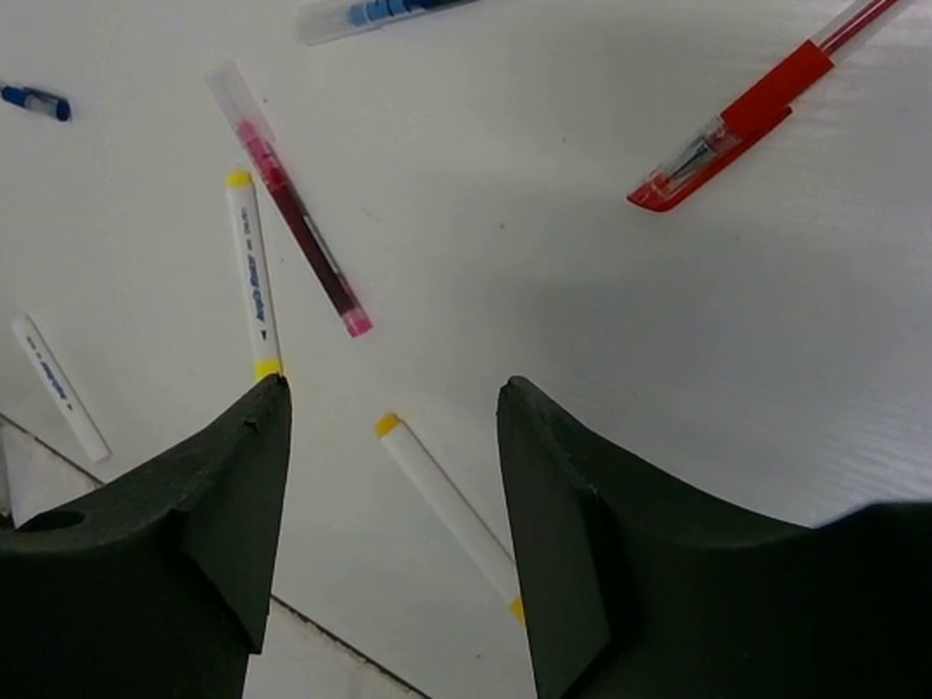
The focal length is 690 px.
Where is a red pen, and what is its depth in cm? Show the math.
Pixel: (226, 82)
Edge pixels: (218, 70), (366, 329)
Span in pixels = √((366 − 218)² + (329 − 70)²) = 298 px
Actual span ≈ 14.2 cm
Distance = focal length × actual span ÷ span in pixels = 690 × 14.2 ÷ 298 = 32.9 cm
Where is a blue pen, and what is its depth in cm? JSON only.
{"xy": [33, 99], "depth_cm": 41.1}
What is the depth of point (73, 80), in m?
0.39
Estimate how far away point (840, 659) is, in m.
0.04
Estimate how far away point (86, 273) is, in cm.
43.1
